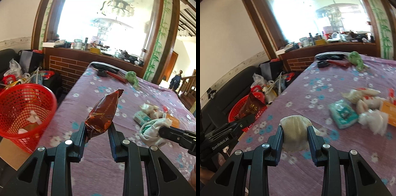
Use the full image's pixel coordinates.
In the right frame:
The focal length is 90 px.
From the camera's viewpoint, is the surface at <232, 95> closer in than the surface at <220, 129>?
No.
What's the z-distance of the surface at <365, 153> from the camera? Roughly is fine.
The camera's distance to the surface at <365, 153> comes out to 12 cm.
I'd like the distance from the camera to the surface at <339, 82>. Roughly is fine.
In this image, the depth of the surface at <339, 82> is roughly 34 cm.
Let me know the depth of the surface at <235, 60>. Roughly is fine.
The depth of the surface at <235, 60> is 115 cm.
